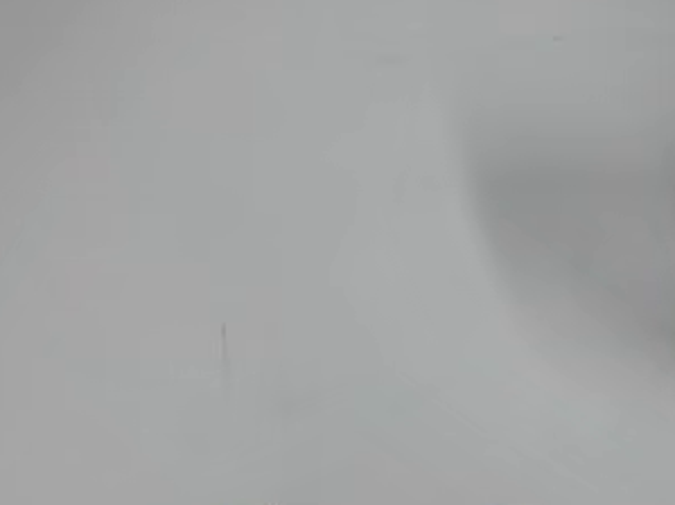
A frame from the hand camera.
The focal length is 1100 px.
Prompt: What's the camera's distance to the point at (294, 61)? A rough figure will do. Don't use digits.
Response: Fifty-six centimetres

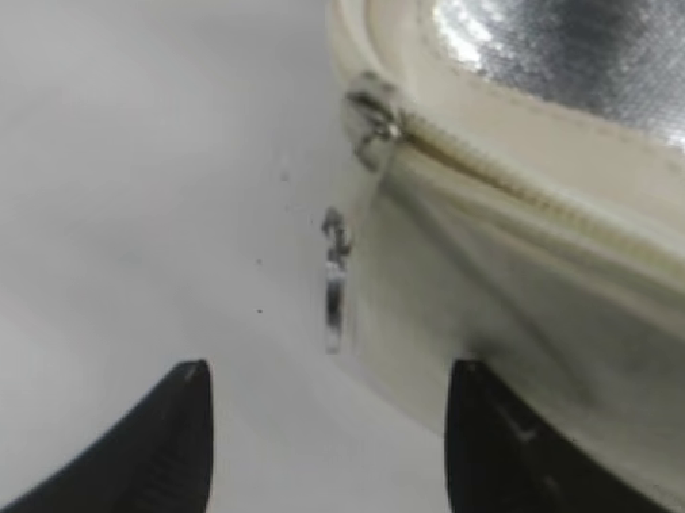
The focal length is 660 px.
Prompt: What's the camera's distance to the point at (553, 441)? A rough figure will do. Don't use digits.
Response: Nine centimetres

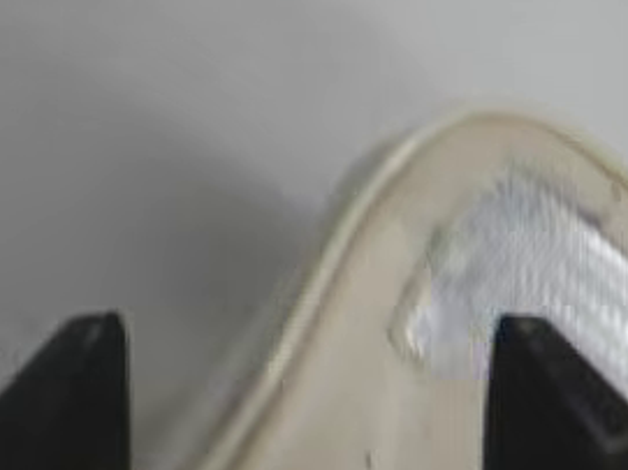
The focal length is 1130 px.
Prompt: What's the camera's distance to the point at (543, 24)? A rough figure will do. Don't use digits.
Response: Thirty-three centimetres

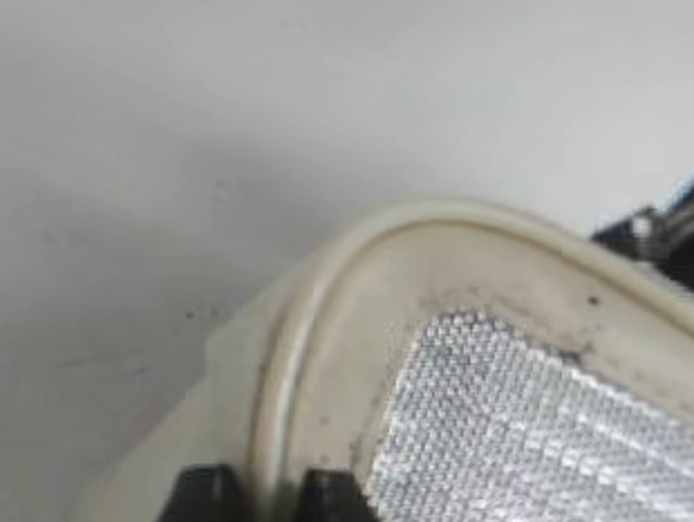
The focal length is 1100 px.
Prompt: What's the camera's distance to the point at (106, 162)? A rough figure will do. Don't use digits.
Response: Twenty-two centimetres

